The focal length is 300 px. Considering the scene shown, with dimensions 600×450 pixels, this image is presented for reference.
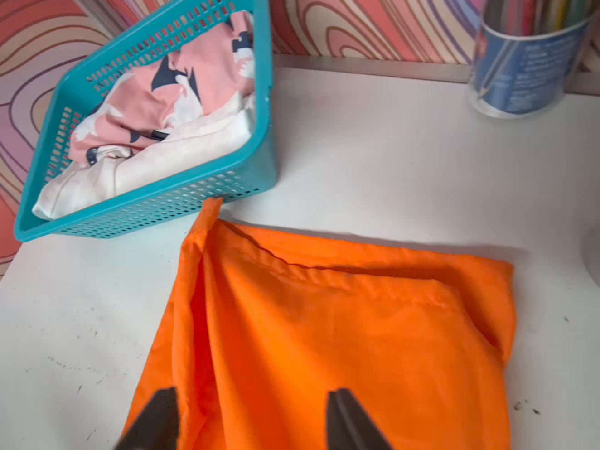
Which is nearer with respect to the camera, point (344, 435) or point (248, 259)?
point (344, 435)

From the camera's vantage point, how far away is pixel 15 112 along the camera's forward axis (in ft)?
1.55

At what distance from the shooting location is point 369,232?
0.986 feet

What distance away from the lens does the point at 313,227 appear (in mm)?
323

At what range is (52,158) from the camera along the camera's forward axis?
392 mm

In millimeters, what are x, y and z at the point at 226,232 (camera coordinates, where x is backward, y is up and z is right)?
(-330, -8, -83)

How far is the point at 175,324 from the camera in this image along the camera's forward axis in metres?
0.28

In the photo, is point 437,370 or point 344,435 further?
point 437,370

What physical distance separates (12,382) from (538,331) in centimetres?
62.7

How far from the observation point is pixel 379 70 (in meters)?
0.38

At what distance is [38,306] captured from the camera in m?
0.43

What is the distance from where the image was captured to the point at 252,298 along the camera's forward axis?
0.28m

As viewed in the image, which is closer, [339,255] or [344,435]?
[344,435]

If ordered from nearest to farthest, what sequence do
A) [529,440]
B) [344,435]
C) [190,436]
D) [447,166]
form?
[344,435] → [529,440] → [190,436] → [447,166]

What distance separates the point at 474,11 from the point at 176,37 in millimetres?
366

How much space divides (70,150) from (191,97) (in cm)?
18.5

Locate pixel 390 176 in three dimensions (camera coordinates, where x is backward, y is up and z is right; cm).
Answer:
(-31.7, 4.4, 8.6)

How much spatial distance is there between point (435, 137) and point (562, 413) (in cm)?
22.0

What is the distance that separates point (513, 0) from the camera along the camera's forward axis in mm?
223

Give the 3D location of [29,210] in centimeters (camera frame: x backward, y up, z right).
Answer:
(-34.7, 1.7, -34.4)

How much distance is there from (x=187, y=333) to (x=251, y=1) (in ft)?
1.25

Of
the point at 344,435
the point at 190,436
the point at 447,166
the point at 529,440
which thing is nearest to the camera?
the point at 344,435

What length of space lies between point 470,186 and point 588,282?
0.327 ft
